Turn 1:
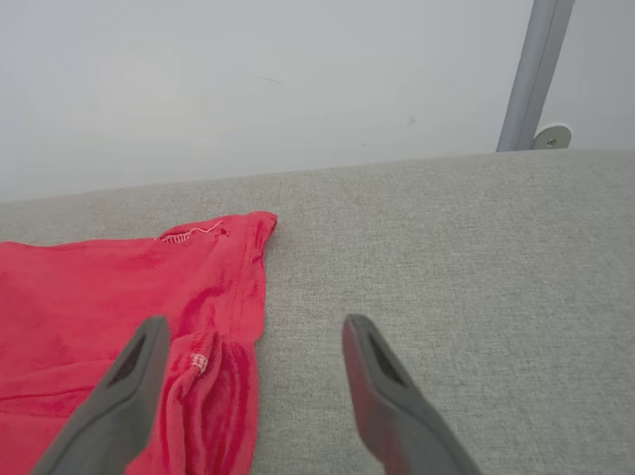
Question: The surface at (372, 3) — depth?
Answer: It's 423 mm away.

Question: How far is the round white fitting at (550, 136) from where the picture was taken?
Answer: Estimated at 615 mm.

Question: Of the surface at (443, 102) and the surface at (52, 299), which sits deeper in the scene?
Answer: Probably the surface at (443, 102).

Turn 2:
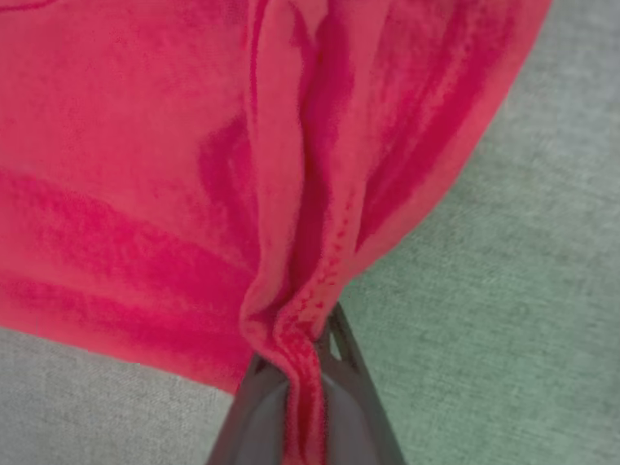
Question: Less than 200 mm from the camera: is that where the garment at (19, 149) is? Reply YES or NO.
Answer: YES

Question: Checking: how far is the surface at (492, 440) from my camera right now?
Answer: About 105 mm from the camera.

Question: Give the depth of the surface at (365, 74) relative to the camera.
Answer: I'd estimate 83 mm.

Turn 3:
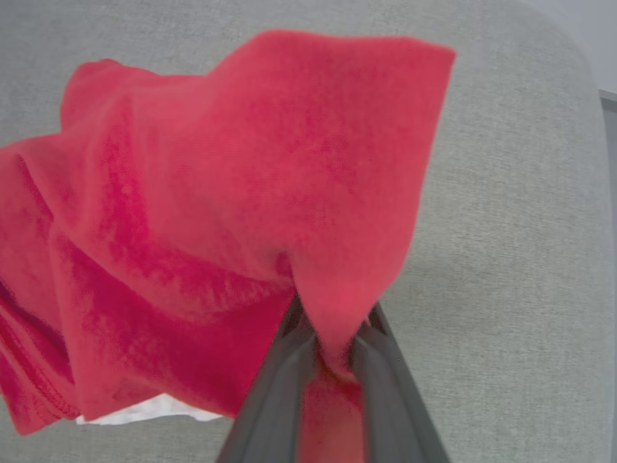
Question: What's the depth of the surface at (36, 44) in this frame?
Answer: 218 mm from the camera.

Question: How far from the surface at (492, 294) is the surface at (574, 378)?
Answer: Best guess: 80 mm.

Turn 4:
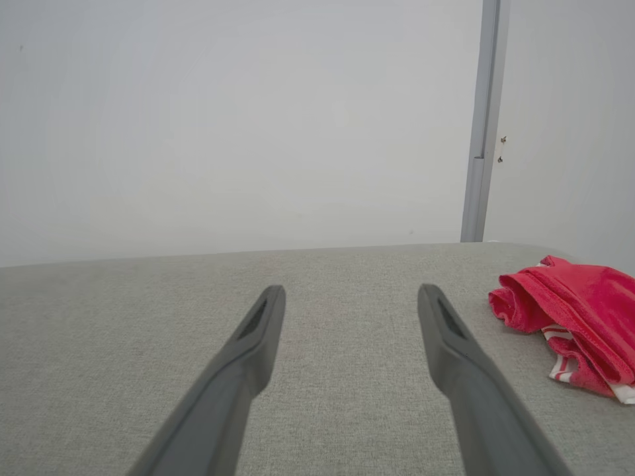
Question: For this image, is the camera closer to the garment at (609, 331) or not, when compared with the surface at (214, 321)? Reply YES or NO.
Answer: YES

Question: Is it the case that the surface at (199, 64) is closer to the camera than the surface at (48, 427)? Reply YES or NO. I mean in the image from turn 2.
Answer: YES

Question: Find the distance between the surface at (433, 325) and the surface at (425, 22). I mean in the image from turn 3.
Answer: About 243 mm, straight-line.

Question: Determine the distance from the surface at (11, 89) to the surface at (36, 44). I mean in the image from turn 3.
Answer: Best guess: 40 mm.

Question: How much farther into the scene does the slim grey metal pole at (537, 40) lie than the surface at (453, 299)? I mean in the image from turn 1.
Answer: By about 252 mm.

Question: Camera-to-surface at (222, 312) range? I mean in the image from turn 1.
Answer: That's 220 mm.

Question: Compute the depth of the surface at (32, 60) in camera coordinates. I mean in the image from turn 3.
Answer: I'd say 213 mm.

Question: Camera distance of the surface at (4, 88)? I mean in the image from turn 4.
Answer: The depth is 593 mm.

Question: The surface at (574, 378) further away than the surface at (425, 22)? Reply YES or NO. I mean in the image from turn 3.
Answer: NO

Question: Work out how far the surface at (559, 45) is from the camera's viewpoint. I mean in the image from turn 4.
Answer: Around 552 mm.

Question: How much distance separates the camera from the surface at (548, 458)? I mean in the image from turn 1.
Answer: 183 mm from the camera.

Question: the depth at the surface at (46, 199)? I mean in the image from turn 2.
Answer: I'd say 107 mm.

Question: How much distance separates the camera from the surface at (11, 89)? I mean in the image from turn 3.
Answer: Looks like 205 mm.

